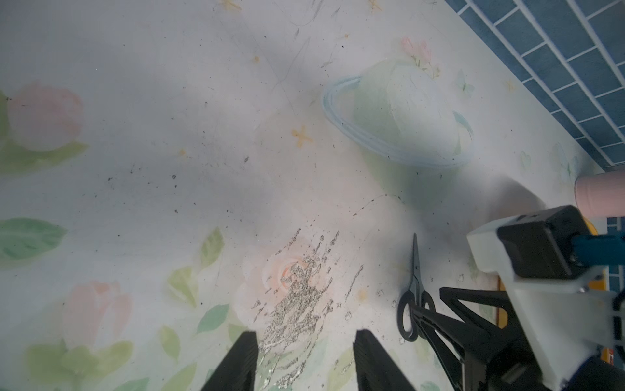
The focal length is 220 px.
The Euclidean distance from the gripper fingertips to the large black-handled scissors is 0.223 m.
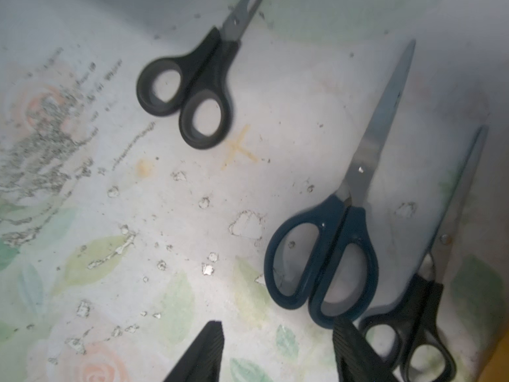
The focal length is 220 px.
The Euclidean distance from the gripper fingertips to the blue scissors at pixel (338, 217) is 0.071 m.
